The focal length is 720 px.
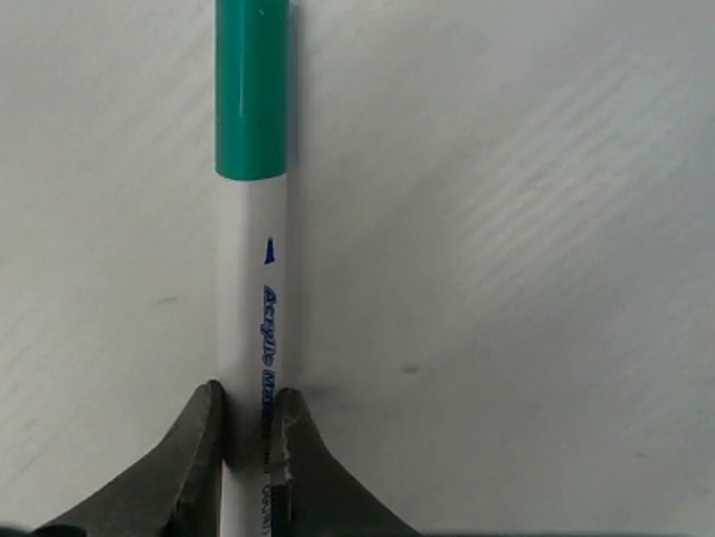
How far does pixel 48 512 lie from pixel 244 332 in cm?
7.8

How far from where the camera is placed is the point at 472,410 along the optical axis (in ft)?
0.49

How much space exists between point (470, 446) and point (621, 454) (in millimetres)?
31

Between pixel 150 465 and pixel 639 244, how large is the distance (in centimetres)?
9.6

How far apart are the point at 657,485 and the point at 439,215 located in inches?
2.93

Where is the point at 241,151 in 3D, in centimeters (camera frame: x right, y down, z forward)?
(-2.0, -2.0, 12.3)

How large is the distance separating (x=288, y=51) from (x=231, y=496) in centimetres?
8.7

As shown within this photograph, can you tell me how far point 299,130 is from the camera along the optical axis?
0.438 ft

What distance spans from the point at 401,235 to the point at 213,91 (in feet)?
0.14

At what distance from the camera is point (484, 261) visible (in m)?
0.14

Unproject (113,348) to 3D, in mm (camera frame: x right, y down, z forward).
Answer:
(-53, 17, 149)

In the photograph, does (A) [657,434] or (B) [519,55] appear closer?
(B) [519,55]

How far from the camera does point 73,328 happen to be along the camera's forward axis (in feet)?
0.48

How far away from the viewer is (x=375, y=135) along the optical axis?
13.3 cm

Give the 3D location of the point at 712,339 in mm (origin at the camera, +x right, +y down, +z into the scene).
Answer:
(68, 14, 142)

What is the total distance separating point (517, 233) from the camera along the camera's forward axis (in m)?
0.14

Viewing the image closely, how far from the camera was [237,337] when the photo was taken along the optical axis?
13.3cm

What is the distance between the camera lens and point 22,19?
0.425 ft

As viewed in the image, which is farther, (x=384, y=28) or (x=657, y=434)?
(x=657, y=434)

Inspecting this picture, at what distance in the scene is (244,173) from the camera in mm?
124
